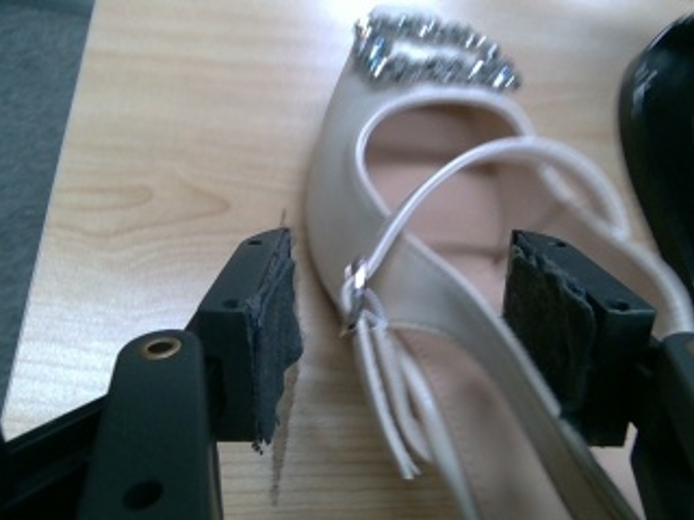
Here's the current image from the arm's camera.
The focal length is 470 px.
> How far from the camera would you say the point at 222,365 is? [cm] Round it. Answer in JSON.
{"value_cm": 7}
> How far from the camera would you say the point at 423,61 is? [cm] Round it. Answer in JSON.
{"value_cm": 17}
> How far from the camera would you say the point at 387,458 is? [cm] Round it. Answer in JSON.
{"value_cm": 14}
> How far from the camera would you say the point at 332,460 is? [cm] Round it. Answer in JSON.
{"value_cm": 14}
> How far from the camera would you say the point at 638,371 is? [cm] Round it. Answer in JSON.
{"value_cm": 7}
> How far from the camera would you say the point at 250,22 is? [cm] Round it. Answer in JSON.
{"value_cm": 20}
